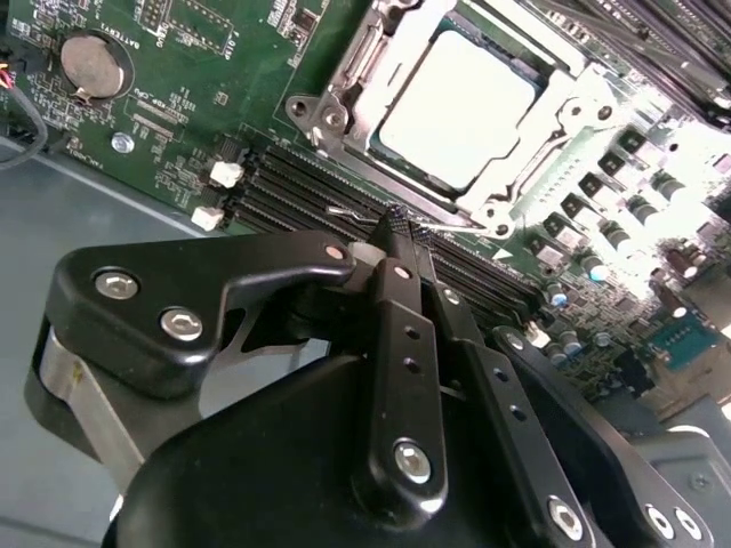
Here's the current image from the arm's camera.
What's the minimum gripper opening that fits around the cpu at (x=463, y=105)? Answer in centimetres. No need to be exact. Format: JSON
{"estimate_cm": 4}
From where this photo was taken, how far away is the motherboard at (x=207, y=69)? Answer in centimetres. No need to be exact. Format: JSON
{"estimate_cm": 16}
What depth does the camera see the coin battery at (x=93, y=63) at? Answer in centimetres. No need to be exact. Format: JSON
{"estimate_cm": 15}
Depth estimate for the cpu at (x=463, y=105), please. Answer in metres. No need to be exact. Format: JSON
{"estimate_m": 0.15}
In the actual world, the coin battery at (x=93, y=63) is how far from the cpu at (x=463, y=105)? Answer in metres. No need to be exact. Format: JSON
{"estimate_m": 0.13}
